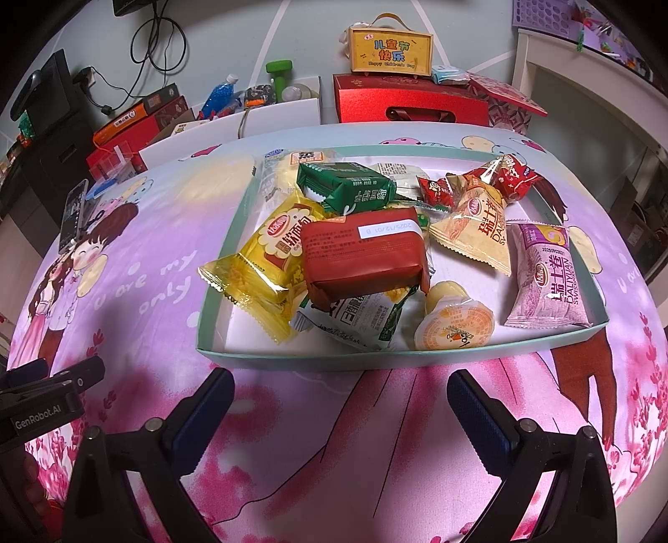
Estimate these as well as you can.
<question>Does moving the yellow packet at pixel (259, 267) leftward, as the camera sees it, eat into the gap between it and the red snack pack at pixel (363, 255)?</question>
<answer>no</answer>
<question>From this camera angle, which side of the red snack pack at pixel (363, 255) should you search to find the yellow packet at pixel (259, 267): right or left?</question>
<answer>left</answer>
